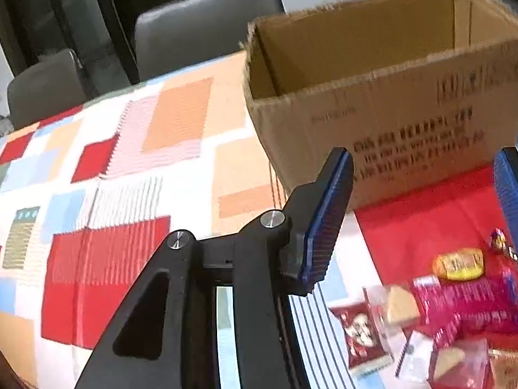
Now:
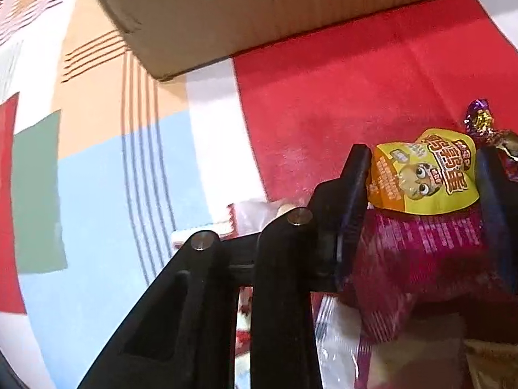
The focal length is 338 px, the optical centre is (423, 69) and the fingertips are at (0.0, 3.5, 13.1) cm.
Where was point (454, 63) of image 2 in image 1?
[486, 208]
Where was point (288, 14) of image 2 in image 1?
[388, 188]
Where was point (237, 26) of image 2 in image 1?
[361, 196]
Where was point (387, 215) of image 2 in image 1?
[447, 284]
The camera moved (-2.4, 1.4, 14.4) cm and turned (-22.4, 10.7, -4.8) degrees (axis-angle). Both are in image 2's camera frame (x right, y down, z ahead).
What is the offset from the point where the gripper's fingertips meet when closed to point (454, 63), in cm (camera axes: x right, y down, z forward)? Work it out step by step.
Match in image 1: (486, 208)
Lens distortion: too large to triangulate
Depth by eye ≈ 18.9 cm
Right of the camera = (x - centre x) · depth / focal length = (454 - 423) · 18.9 / 338 = 1.7 cm
Down from the camera = (y - centre y) · depth / focal length = (63 - 69) · 18.9 / 338 = -0.3 cm
From the fingertips = (right, down, depth) - fingertips = (1.7, -0.3, 18.9) - (0.0, 3.5, 13.1) = (1.7, -3.8, 5.8) cm
Would closing now pinch that exact spot? no
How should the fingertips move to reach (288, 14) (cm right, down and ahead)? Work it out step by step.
Match in image 1: (388, 188)
Lens distortion: too large to triangulate
Depth by eye ≈ 16.4 cm
Right of the camera ≈ -7.0 cm
Down from the camera ≈ -2.8 cm
From the fingertips = (right, down, depth) - fingertips = (-7.0, -2.8, 16.4) - (0.0, 3.5, 13.1) = (-7.0, -6.3, 3.3) cm
Would closing now pinch that exact spot? no
